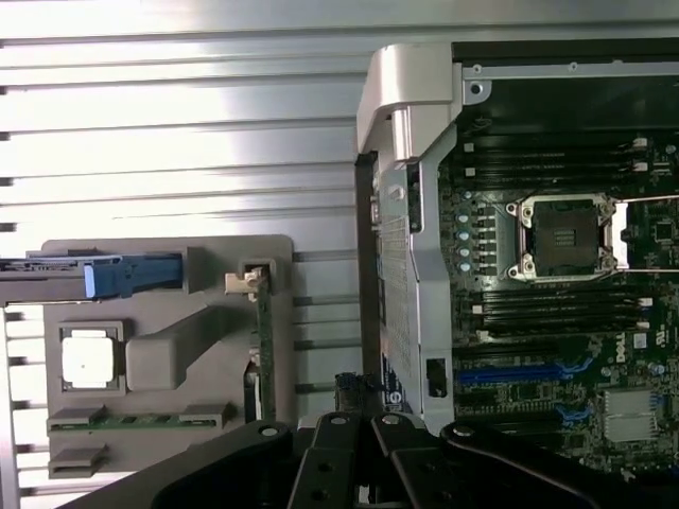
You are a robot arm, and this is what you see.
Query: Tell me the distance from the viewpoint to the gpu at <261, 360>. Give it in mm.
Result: The gpu at <261, 360> sits about 295 millimeters away.
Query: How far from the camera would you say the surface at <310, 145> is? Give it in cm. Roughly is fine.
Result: 37 centimeters.
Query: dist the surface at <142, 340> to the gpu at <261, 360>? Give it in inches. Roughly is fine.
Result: About 3 inches, straight-line.
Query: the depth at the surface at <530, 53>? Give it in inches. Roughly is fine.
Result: Roughly 8 inches from the viewpoint.
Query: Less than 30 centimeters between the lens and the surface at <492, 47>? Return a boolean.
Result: true
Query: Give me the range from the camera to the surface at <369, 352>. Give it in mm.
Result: I'd estimate 363 millimeters.
